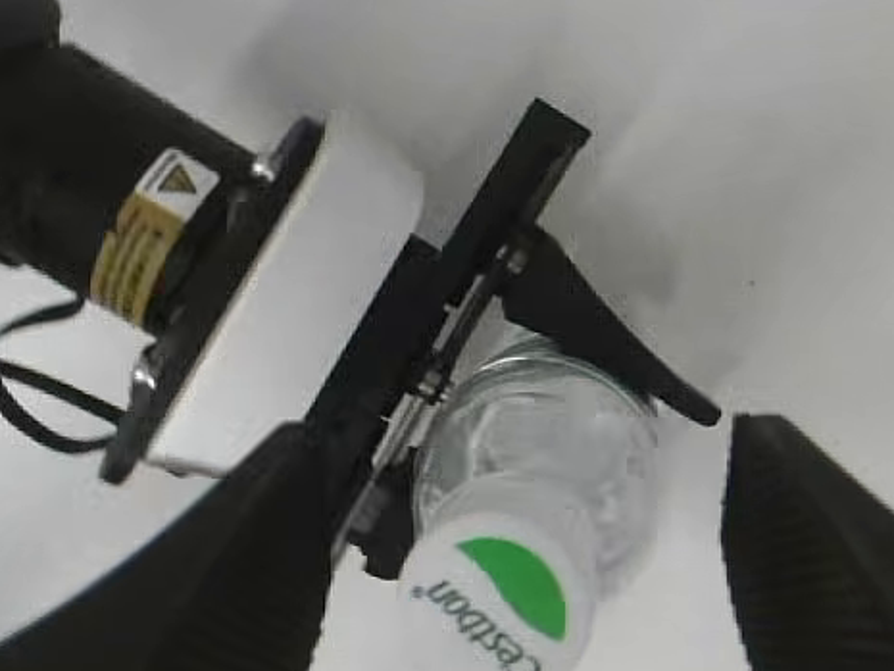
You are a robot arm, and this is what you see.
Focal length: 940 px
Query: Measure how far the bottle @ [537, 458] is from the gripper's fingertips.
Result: roughly 7.7 cm
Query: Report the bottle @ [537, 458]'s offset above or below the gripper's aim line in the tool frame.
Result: down by 4.1 cm
